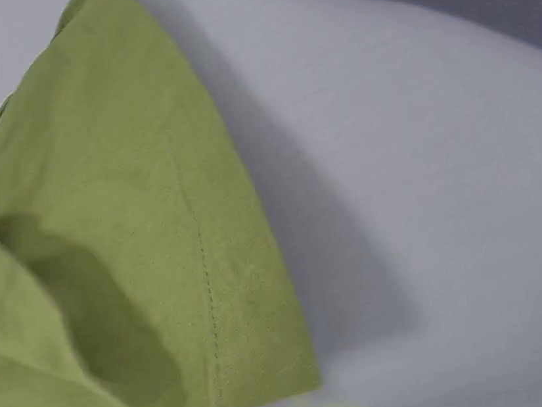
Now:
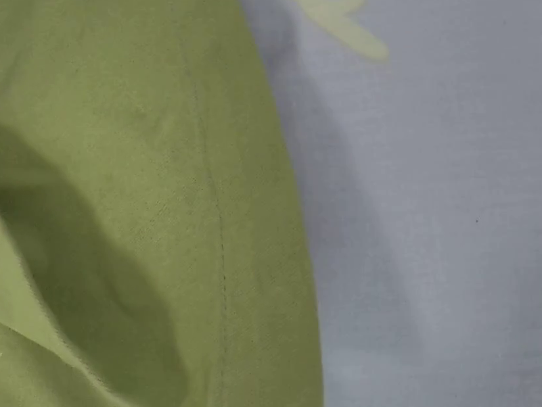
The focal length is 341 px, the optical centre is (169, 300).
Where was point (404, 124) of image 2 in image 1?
out of view
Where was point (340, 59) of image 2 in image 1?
out of view
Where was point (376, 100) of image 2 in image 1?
out of view
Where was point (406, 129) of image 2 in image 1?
out of view
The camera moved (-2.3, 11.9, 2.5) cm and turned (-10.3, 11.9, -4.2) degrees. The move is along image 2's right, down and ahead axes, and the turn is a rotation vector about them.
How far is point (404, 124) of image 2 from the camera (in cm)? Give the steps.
Same point in image 1: out of view, so can't triangulate
Estimated depth ≈ 7.5 cm
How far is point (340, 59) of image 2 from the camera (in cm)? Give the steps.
Same point in image 1: out of view, so can't triangulate
Estimated depth ≈ 8.0 cm
